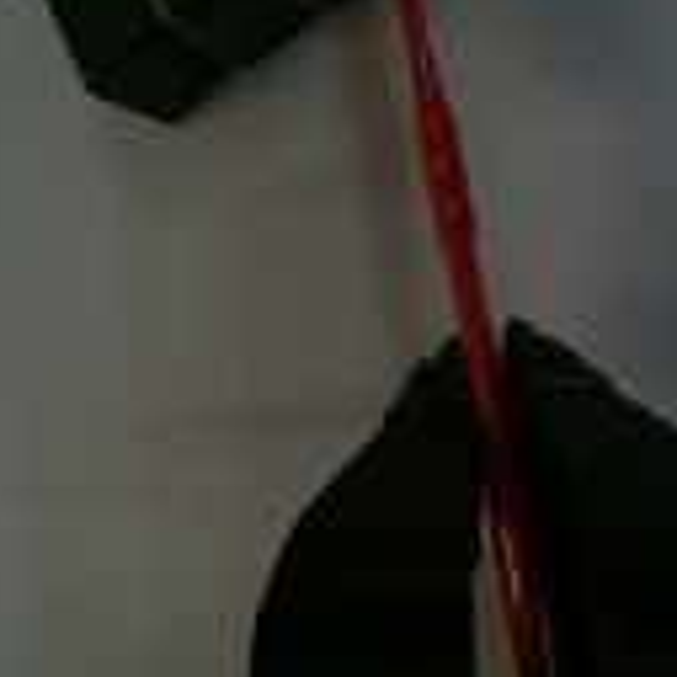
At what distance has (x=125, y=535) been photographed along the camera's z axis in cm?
21.9

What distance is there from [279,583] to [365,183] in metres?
0.13

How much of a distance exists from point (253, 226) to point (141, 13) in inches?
2.00

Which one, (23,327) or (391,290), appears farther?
(23,327)

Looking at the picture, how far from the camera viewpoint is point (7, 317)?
22.8 cm

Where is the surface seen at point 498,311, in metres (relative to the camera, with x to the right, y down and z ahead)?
(0.036, -0.005, 0.187)

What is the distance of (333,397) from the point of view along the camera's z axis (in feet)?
0.66

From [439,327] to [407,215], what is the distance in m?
0.02

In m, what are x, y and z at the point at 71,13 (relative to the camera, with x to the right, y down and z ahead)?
(-0.052, -0.048, 0.172)

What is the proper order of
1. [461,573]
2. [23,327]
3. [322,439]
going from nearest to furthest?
[461,573] → [322,439] → [23,327]

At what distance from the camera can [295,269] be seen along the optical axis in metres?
0.20

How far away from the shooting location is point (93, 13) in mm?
170

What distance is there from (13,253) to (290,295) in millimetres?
75

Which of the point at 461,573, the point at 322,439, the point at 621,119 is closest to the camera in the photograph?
the point at 461,573

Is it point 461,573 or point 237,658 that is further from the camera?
point 237,658

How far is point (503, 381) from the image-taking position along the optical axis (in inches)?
4.70

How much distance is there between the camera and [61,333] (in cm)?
22.3

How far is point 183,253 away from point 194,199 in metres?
0.01

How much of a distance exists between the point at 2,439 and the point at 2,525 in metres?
0.02

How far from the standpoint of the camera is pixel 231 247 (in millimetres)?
208

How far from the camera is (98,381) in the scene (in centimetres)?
22.0

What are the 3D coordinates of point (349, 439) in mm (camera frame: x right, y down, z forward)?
(3, 18, 199)

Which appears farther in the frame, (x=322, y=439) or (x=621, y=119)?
(x=322, y=439)
